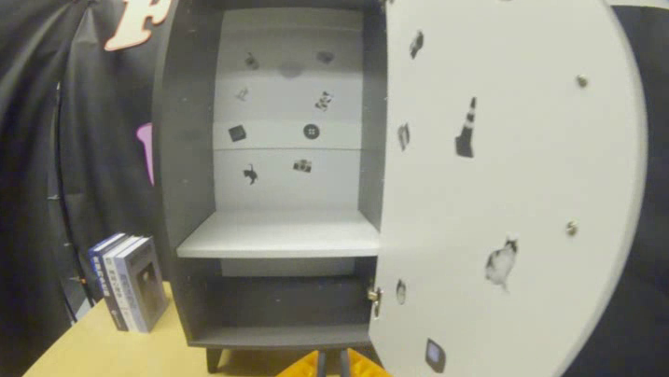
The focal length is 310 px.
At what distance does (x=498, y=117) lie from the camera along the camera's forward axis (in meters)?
0.197

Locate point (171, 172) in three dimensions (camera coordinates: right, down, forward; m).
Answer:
(-0.249, -0.038, 0.424)

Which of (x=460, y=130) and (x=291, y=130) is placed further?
(x=291, y=130)

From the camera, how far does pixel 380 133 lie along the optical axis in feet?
1.768

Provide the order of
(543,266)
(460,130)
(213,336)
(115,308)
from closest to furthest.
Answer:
(543,266) → (460,130) → (213,336) → (115,308)

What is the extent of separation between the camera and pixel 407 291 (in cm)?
35.3

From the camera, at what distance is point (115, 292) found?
0.550m

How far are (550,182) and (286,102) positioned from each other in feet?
2.056

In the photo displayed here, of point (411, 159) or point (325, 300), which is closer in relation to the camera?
point (411, 159)

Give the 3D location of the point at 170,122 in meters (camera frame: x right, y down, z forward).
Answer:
(-0.249, -0.126, 0.416)

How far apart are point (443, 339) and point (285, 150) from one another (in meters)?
0.566

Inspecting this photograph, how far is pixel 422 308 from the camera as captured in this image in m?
0.305

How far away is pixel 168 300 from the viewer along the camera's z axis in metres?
0.724

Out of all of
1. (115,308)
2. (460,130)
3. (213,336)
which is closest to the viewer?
(460,130)

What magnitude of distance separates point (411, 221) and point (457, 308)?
0.142m

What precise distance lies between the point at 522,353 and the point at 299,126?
65.2 centimetres

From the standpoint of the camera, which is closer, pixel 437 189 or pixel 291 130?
pixel 437 189

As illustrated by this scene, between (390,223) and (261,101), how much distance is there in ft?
1.498

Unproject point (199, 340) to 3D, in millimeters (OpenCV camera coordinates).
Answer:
(-245, 300, 442)

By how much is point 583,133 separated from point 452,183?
0.152m

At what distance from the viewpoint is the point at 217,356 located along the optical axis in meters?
0.512

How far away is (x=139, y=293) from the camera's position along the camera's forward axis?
0.585 metres

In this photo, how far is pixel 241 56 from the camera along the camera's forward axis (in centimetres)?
65.3
